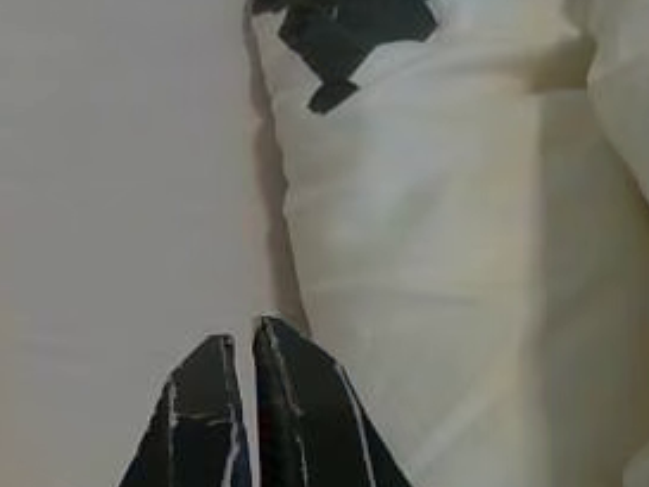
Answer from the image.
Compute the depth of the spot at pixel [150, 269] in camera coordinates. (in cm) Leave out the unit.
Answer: 30.9
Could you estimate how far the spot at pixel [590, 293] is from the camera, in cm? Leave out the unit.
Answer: 25.8
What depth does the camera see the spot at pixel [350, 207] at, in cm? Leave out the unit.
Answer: 28.6
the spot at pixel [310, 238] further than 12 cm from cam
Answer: yes
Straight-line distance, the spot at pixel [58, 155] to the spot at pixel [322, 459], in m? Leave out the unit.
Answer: 0.271
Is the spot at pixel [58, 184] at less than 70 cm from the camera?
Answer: yes
